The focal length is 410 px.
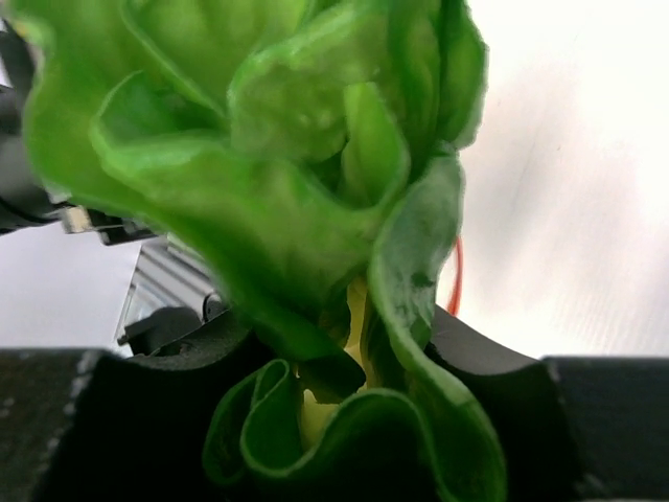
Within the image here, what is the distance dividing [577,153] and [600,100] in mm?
46

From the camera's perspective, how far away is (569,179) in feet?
1.111

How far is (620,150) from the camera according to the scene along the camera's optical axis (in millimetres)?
320

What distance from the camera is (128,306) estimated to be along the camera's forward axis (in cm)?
66.0

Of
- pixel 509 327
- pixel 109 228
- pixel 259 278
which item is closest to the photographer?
pixel 259 278

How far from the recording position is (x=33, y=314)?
1.807 ft

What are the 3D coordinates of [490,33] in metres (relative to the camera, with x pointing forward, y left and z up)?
(0.400, -0.151, 0.195)

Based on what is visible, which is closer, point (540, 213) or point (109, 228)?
point (109, 228)

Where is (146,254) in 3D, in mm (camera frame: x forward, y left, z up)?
(659, 317, -37)

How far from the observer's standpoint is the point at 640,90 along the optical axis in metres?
0.321

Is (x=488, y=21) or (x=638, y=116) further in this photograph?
(x=488, y=21)

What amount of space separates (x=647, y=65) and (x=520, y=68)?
0.099m

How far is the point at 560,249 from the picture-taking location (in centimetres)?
33.2

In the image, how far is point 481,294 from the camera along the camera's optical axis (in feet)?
1.191

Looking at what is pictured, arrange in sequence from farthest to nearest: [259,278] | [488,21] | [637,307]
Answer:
[488,21] → [637,307] → [259,278]

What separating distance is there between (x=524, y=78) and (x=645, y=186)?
0.471ft

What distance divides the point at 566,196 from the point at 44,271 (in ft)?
2.101

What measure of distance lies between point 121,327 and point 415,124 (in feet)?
2.317

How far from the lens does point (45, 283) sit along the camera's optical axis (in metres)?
0.552

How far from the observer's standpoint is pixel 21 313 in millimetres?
538

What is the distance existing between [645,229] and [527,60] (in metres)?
0.186

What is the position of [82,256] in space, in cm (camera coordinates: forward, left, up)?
(58.0, 37.6, -3.7)
